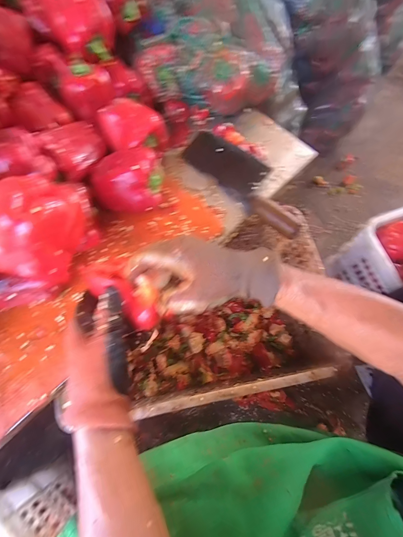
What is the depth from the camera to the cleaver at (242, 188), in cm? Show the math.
Edges: (191, 139), (301, 226)
Actual span across the line of sight ≈ 22.6 cm
Span in the image = √((301 − 191)² + (226 − 139)²) = 140 px
Focal length ≈ 250 px
Distance = focal length × actual span / span in the image = 250 × 22.6 / 140 = 40.4 cm
